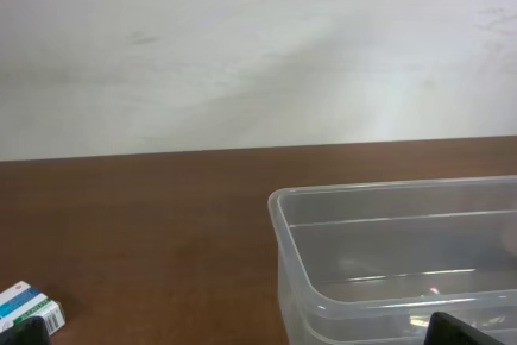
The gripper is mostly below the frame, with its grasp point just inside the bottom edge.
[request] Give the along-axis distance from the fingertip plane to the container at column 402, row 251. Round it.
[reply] approximately 0.22 meters
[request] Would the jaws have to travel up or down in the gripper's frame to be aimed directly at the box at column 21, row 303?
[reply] down
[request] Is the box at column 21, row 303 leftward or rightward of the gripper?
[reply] left
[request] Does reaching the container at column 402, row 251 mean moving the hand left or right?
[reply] right
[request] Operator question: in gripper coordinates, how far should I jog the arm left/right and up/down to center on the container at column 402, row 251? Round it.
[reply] right: 0.15 meters; down: 0.12 meters
